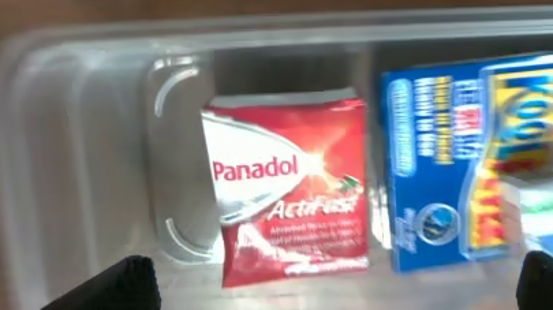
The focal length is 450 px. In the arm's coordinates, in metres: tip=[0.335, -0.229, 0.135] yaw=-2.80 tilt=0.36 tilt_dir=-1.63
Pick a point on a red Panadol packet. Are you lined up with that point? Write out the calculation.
Red Panadol packet: at (290, 187)
Spot straight below the gripper: (291, 167)
Error right in the image ≈ -0.001 m
Error up in the image ≈ -0.008 m
Image right, in the arm's axes = (cos(yaw), sin(yaw)) = (cos(-2.80), sin(-2.80)) = (-0.942, -0.335)
Image up, in the arm's axes = (-sin(yaw), cos(yaw)) = (0.335, -0.942)
Move = error right · image right + error up · image up = -0.001 · (-0.942, -0.335) + (-0.008) · (0.335, -0.942) = (-0.002, 0.008) m
Target = tip + move = (0.335, -0.229) + (-0.002, 0.008) = (0.333, -0.221) m
Distance to move = √((-0.002)² + 0.008²) = 0.008 m
Lined up (within 0.02 m)? 0.008 < 0.02, so yes
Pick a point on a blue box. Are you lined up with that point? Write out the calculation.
Blue box: at (447, 168)
Spot straight below the gripper: (291, 167)
Error right in the image ≈ 0.074 m
Error up in the image ≈ -0.003 m
Image right, in the arm's axes = (cos(yaw), sin(yaw)) = (cos(-2.80), sin(-2.80)) = (-0.942, -0.335)
Image up, in the arm's axes = (-sin(yaw), cos(yaw)) = (0.335, -0.942)
Move = error right · image right + error up · image up = 0.074 · (-0.942, -0.335) + (-0.003) · (0.335, -0.942) = (-0.071, -0.022) m
Target = tip + move = (0.335, -0.229) + (-0.071, -0.022) = (0.264, -0.251) m
Distance to move = √((-0.071)² + (-0.022)²) = 0.074 m
Lined up (within 0.02 m)? 0.074 ≥ 0.02, so no
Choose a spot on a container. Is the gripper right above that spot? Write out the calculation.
Container: at (23, 78)
Spot straight below the gripper: (291, 167)
Error right in the image ≈ -0.128 m
Error up in the image ≈ 0.037 m
Image right, in the arm's axes = (cos(yaw), sin(yaw)) = (cos(-2.80), sin(-2.80)) = (-0.942, -0.335)
Image up, in the arm's axes = (-sin(yaw), cos(yaw)) = (0.335, -0.942)
Move = error right · image right + error up · image up = -0.128 · (-0.942, -0.335) + 0.037 · (0.335, -0.942) = (0.133, 0.008) m
Target = tip + move = (0.335, -0.229) + (0.133, 0.008) = (0.468, -0.221) m
Distance to move = √(0.133² + 0.008²) = 0.133 m
Lined up (within 0.02 m)? 0.133 ≥ 0.02, so no
